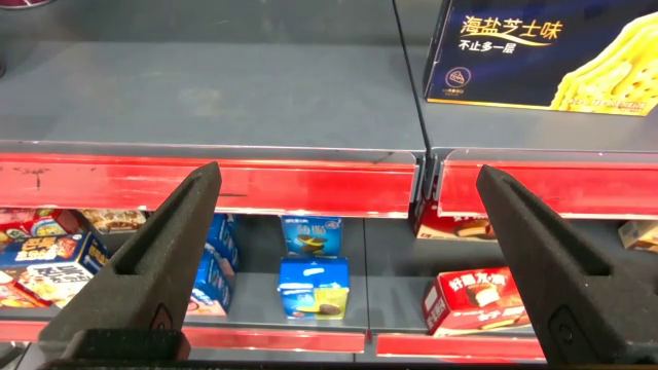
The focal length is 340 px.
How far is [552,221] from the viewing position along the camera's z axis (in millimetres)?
93

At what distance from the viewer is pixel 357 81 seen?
0.910ft

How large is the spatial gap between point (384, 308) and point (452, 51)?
46.2 centimetres

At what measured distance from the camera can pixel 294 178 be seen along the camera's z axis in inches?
9.14

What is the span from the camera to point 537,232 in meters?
0.090

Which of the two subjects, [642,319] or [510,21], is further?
[510,21]

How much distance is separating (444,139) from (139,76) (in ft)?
0.835

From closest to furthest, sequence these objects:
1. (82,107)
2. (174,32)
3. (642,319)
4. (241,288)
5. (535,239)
(642,319) → (535,239) → (82,107) → (174,32) → (241,288)

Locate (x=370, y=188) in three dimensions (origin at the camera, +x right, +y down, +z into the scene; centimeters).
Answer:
(3.0, 0.3, 23.4)

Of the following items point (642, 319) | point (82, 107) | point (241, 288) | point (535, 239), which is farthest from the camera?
point (241, 288)

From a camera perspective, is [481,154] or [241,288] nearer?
[481,154]

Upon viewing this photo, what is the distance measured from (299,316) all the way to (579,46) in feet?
1.637

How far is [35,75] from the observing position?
288mm

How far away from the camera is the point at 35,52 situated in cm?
31.0

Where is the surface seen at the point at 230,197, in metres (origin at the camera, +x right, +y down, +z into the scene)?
(-0.069, 0.010, 0.242)

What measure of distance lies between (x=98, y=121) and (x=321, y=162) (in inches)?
6.75

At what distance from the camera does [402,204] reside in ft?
0.785

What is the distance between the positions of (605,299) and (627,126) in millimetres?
237

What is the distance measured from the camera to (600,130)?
0.778 feet

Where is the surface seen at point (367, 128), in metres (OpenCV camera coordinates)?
(0.029, -0.040, 0.241)

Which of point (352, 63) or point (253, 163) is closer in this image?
point (253, 163)

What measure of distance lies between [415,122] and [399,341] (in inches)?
17.46

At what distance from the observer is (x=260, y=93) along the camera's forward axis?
26.9 cm
